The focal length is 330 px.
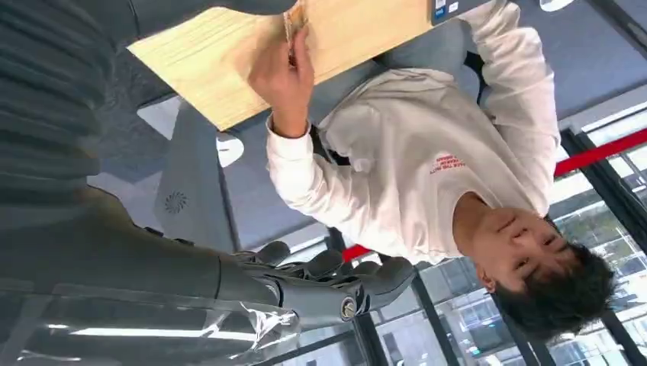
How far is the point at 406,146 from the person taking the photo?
74.0 centimetres

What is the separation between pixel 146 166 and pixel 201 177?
677 mm

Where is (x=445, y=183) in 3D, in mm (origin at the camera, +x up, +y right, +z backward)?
(5, 256, -693)

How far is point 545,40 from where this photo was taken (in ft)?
6.43

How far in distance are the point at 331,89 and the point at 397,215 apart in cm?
36.3

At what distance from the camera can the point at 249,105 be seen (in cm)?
60.2

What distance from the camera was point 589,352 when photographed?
8.490 ft

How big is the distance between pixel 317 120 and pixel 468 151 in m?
0.41

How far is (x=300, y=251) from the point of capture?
149.79 inches

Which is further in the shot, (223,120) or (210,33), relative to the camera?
(223,120)

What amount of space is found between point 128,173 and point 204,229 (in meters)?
0.91

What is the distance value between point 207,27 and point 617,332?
3491 mm

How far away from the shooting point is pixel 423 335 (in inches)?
122.32

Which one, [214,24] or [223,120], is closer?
[214,24]

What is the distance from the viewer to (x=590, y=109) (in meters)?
2.95

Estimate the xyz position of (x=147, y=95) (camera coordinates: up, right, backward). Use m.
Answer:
(0.387, -0.760, -1.411)

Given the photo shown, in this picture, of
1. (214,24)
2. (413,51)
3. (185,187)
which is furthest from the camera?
(185,187)

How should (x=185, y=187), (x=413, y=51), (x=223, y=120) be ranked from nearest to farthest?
(x=223, y=120), (x=413, y=51), (x=185, y=187)

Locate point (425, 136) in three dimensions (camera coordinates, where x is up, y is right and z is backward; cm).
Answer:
(10.8, 22.4, -73.1)

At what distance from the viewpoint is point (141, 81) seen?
4.393 ft

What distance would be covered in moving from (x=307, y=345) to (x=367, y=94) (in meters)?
3.06

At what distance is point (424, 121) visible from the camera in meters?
0.74

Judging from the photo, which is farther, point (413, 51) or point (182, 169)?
point (182, 169)
